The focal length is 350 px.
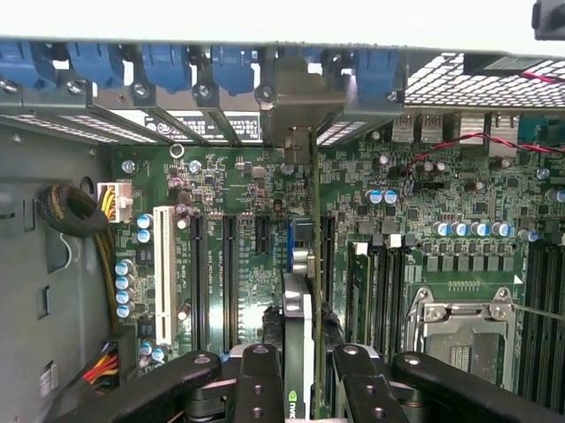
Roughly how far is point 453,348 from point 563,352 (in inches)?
3.15

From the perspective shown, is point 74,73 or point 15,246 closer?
point 74,73

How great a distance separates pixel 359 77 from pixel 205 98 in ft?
0.164

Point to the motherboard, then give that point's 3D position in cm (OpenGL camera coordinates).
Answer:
[238,189], at (-2.8, 1.7, -22.5)

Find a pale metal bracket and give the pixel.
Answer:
[296,137]

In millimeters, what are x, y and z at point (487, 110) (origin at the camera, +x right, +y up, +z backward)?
(114, 58, -191)

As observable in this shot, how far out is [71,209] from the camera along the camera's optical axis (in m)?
0.167

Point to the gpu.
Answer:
(298,317)

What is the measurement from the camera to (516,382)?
0.243m

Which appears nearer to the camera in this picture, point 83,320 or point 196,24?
point 196,24

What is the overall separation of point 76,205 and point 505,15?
18.4 cm

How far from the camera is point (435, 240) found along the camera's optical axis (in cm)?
23.2

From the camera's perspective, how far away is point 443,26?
0.073 meters

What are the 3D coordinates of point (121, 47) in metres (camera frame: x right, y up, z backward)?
(-0.049, 0.051, -0.105)

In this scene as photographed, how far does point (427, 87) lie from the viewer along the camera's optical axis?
15.8 cm

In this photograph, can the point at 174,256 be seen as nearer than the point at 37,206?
No

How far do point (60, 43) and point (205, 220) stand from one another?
134 mm

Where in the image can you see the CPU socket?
(463, 339)

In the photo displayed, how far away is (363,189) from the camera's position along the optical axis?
0.746 feet

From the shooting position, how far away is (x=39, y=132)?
157 millimetres

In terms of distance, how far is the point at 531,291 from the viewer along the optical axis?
0.235 m
